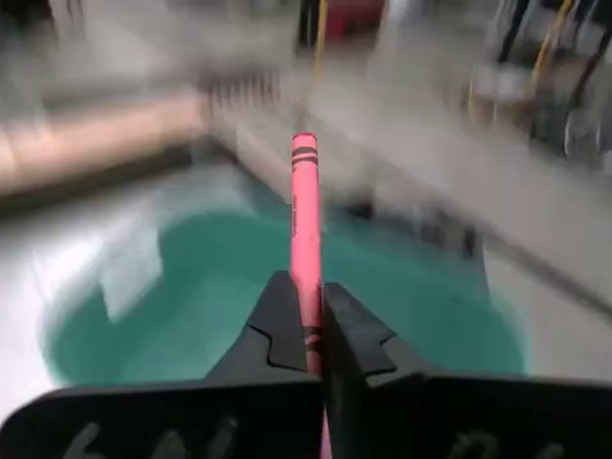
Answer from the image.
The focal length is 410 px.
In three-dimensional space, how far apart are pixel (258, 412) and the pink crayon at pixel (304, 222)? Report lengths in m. About 0.08m, straight-line.
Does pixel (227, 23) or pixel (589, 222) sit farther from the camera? Looks like pixel (227, 23).
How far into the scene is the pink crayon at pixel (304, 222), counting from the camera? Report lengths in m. I'd say 0.11m.
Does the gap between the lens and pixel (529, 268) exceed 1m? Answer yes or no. yes
